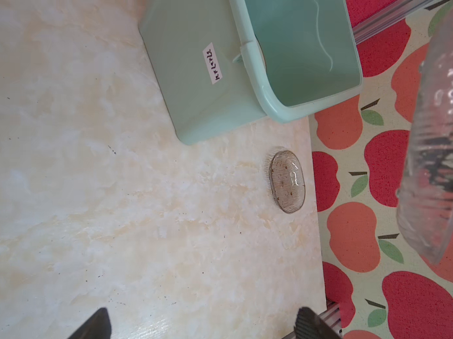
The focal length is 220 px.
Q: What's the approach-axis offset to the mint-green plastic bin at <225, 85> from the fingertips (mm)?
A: Still 222 millimetres.
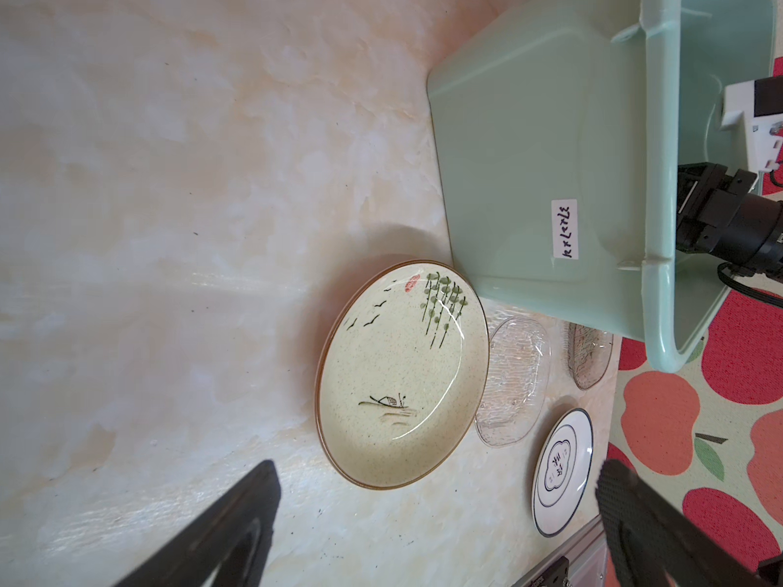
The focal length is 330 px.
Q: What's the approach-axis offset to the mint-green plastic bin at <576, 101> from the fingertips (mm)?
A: Still 155 millimetres.
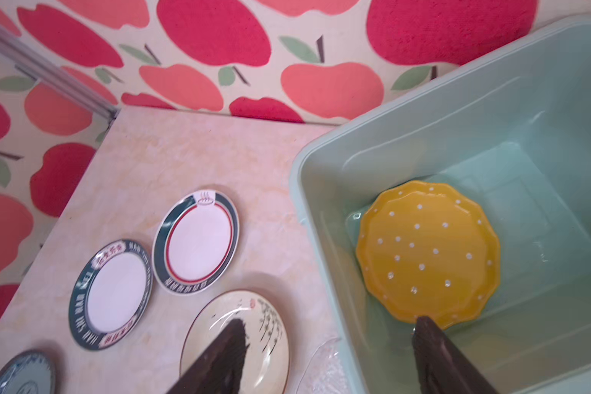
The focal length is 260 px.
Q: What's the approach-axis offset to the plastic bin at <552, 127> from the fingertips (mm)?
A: Still 282 millimetres.
